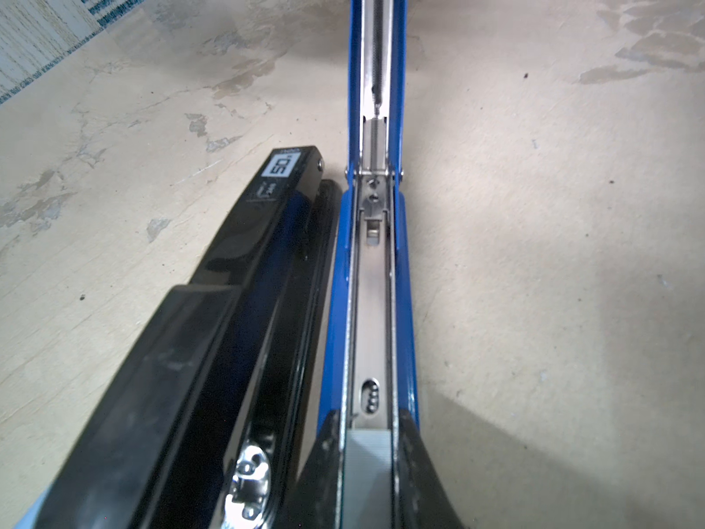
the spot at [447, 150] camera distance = 162 mm
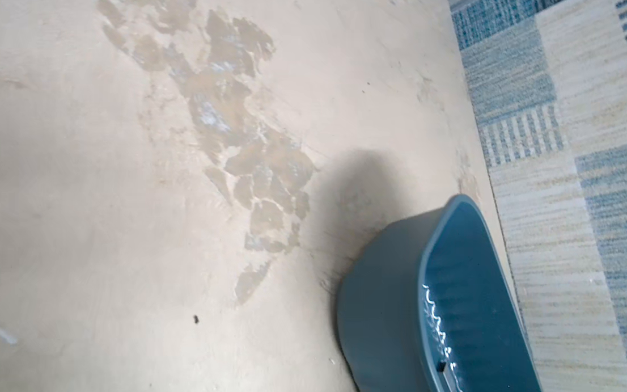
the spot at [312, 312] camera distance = 246 mm
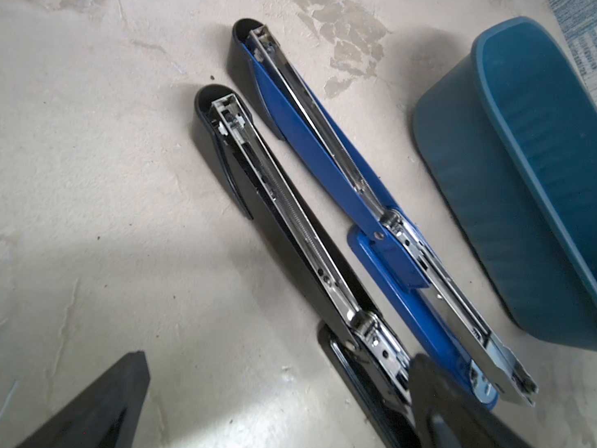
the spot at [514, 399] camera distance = 189 mm
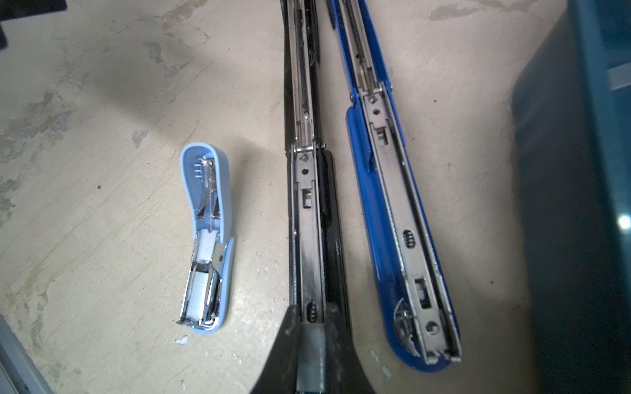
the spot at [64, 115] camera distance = 236 mm
